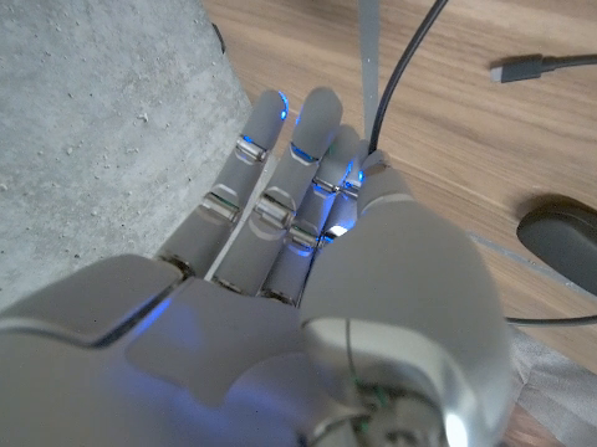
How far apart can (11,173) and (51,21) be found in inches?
5.08

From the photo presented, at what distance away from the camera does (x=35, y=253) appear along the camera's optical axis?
0.322 meters

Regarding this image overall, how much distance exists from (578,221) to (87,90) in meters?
0.461

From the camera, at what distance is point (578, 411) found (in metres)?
0.451

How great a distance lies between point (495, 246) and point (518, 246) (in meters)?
0.030

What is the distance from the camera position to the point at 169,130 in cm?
38.0

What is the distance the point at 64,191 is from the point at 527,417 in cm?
78.2

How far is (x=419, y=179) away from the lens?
12.96 inches

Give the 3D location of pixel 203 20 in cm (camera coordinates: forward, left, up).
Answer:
(34.6, 11.1, 22.3)

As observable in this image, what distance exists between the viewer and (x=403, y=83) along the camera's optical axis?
23.6 centimetres

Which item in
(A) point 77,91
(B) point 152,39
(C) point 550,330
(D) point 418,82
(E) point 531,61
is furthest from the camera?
(C) point 550,330

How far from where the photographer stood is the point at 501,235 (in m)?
0.312

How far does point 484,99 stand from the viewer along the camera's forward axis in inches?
7.87

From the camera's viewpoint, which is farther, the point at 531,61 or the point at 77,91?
the point at 77,91

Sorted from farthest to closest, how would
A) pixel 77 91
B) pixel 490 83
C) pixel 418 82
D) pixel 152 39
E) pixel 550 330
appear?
pixel 550 330, pixel 152 39, pixel 77 91, pixel 418 82, pixel 490 83

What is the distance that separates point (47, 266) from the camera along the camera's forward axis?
0.338 m

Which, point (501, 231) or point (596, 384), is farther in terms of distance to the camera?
point (596, 384)

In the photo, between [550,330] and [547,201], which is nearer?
[547,201]

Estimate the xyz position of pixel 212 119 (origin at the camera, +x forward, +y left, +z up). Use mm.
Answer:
(424, 125, 141)

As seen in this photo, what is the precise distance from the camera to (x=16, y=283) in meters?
0.322

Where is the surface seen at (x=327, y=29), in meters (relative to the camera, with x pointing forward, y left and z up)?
(0.245, -0.027, 0.158)

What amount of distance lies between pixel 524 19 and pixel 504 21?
0.010 metres

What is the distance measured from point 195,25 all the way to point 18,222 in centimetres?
27.0
